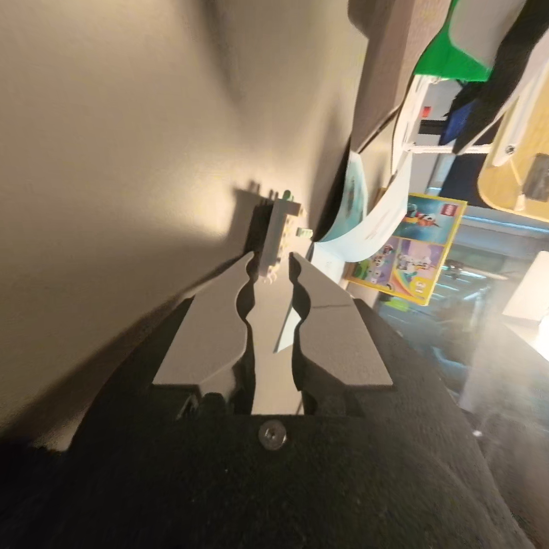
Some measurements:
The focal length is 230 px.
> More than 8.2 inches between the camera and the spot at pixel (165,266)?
no
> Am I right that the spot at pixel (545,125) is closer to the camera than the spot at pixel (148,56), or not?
no
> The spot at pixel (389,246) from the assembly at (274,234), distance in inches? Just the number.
14.4
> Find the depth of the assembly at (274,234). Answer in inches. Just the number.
5.5
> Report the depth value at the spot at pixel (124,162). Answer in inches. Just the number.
2.9
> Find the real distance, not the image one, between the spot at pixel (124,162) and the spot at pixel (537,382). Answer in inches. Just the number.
197.5
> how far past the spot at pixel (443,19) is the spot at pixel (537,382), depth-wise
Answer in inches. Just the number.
121.1
